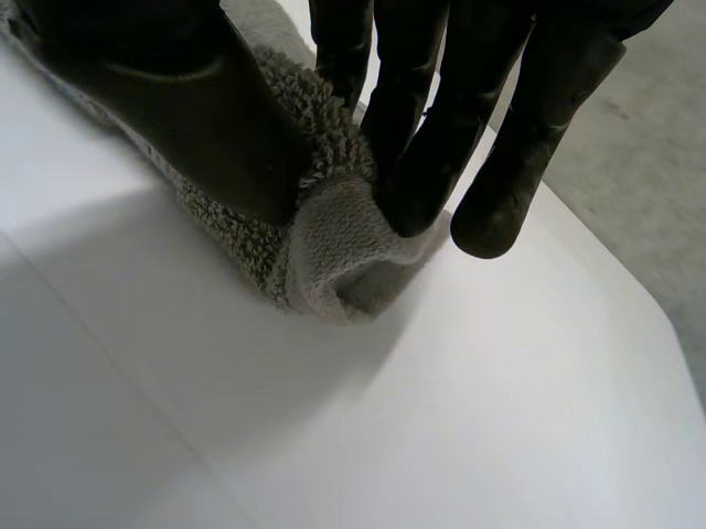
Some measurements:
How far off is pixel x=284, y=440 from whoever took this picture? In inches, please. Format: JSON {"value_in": 5.4}
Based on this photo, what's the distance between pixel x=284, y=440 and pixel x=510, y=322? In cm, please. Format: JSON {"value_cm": 17.5}
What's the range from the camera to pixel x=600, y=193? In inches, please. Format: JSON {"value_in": 20.5}
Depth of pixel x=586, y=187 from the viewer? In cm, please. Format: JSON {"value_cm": 52.6}
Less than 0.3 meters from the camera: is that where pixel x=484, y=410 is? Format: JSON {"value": true}
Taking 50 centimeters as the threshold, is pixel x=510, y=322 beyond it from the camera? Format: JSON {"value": false}
